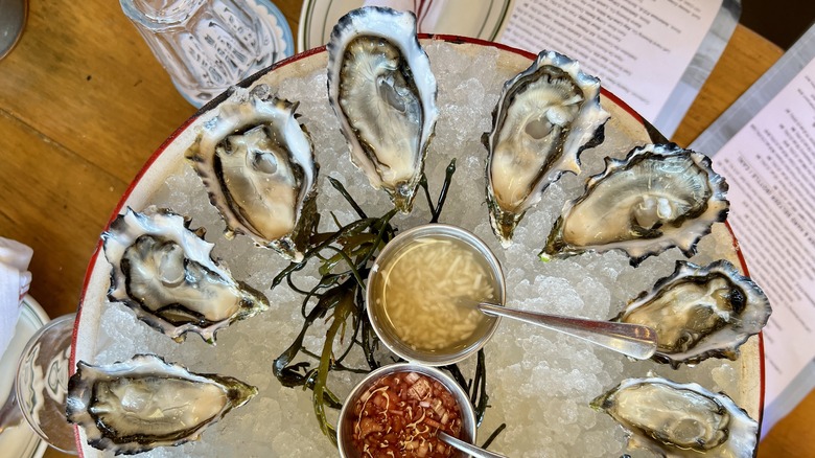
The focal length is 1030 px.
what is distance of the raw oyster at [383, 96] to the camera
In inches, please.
20.3in.
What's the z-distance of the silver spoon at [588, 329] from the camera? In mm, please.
453mm.
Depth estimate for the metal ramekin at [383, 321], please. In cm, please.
49.0cm.
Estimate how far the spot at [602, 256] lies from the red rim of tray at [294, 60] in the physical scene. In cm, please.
18.1cm.
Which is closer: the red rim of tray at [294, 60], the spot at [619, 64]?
The red rim of tray at [294, 60].
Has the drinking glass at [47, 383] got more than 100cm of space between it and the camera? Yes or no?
No.
